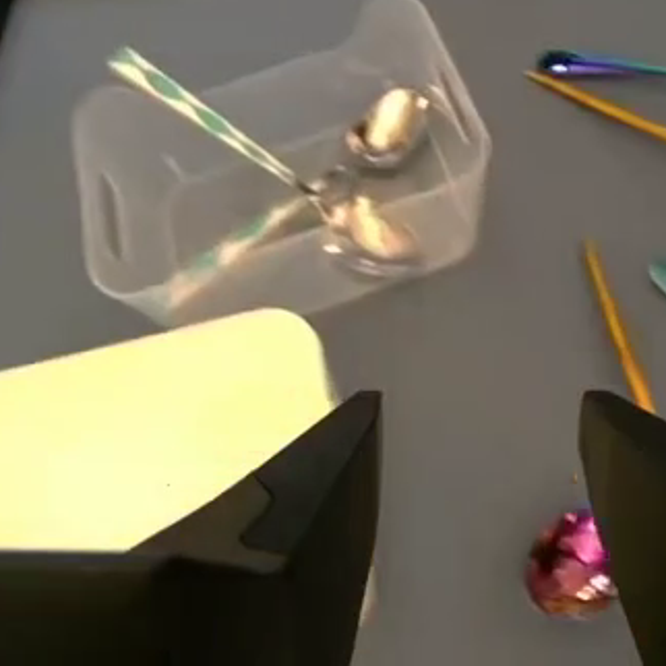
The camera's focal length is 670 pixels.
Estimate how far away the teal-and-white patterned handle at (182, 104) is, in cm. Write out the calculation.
True size: about 12.1 cm
Edge pixels: (114, 53), (289, 185)
Size in pixels = sqrt((289 - 114)^2 + (185 - 53)^2) = 219 px
Distance = focal length * true size / size in pixels = 670 * 12.1 / 219 = 37.0 cm
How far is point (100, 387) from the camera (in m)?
0.296
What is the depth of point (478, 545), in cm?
30.8
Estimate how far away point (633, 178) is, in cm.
38.6
